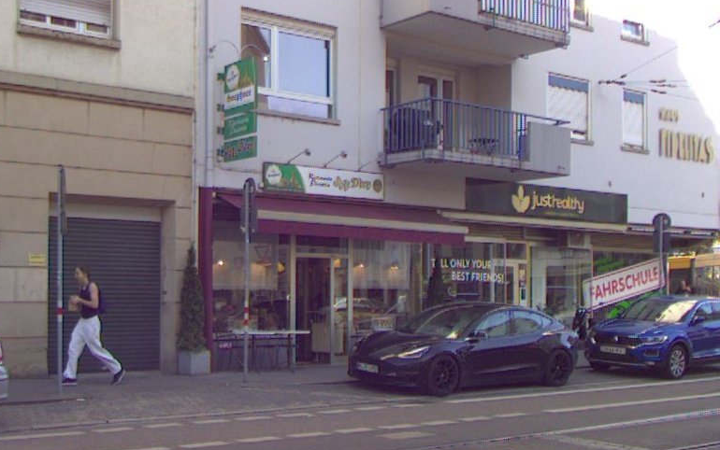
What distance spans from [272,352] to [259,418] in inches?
276

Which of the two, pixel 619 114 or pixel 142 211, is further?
pixel 619 114

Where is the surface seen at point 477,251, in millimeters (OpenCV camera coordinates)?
(3230, 756, 26818)

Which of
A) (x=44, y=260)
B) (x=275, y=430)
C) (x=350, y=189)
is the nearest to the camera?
(x=275, y=430)

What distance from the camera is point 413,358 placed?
1462 cm

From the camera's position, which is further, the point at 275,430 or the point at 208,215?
the point at 208,215

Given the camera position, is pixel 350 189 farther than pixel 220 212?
Yes

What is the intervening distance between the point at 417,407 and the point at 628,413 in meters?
2.54

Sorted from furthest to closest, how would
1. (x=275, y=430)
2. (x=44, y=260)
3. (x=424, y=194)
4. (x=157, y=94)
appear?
(x=424, y=194) → (x=157, y=94) → (x=44, y=260) → (x=275, y=430)

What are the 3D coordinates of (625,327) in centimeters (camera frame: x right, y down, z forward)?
(507, 194, 1873)

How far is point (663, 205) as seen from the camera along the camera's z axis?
2633 centimetres

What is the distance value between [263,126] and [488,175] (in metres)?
6.37

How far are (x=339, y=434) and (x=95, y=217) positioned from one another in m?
7.92

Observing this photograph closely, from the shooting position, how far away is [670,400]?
12.9 meters

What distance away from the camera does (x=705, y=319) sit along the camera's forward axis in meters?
19.7

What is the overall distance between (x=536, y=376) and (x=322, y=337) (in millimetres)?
4748

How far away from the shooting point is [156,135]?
52.5 ft

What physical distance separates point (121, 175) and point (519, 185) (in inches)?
411

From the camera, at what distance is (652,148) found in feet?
85.5

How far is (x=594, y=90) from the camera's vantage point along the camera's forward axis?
967 inches

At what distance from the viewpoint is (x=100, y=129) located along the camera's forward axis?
15.2 m

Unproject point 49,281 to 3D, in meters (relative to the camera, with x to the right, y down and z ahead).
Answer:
(-5.22, 0.90, 14.89)

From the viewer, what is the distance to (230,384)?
14055 millimetres
